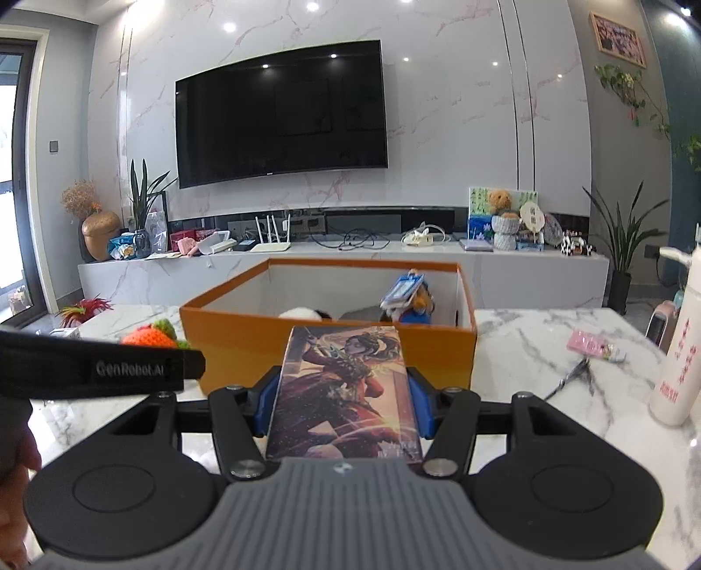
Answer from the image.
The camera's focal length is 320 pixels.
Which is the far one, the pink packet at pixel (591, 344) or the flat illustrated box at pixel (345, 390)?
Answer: The pink packet
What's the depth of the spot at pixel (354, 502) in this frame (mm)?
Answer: 47 millimetres
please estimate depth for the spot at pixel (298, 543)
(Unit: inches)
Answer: 1.5 inches
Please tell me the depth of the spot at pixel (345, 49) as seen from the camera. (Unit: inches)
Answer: 51.3 inches
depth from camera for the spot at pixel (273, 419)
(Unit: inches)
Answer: 4.3 inches
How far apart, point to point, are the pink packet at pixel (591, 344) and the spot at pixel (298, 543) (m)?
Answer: 0.533 metres
